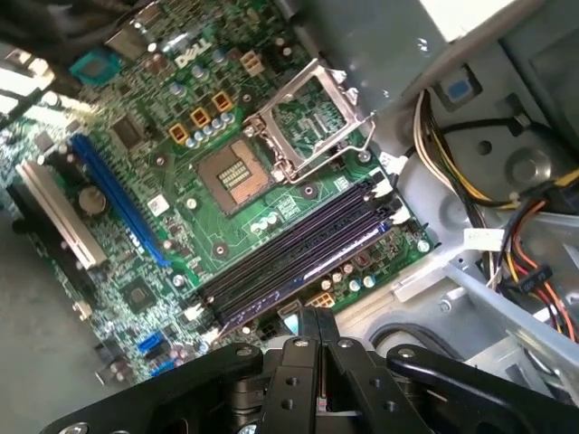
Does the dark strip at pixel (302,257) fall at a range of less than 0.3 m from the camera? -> yes
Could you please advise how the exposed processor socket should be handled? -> Gently, without touching its contacts.
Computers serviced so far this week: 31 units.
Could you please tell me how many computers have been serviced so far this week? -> 31 units.
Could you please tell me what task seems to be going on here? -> A robot seems to be working on the inside of an open desktop computer, perhaps to fit or remove parts.
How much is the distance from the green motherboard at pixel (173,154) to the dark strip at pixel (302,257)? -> Close to 0.115 m.
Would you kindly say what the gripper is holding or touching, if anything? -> The gripper does not appear to be holding anything, and its jaws look closed near the edge of the circuit board.
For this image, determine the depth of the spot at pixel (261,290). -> I'd say 0.249 m.
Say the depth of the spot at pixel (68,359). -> I'd estimate 0.242 m.
